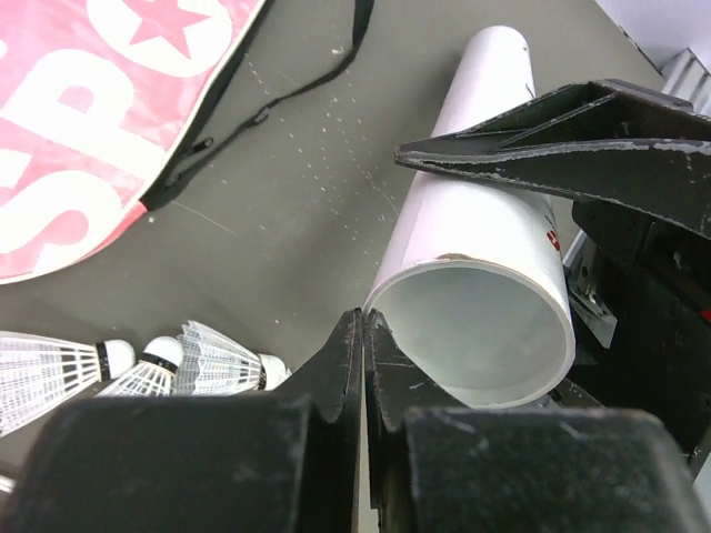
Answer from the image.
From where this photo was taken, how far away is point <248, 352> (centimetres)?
Around 32.0 cm
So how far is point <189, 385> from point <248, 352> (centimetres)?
Around 4.6 cm
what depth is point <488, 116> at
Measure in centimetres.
Around 19.7 cm
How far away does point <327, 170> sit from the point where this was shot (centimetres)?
Around 38.7 cm
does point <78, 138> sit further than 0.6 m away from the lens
No
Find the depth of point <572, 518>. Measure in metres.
Around 0.029 m
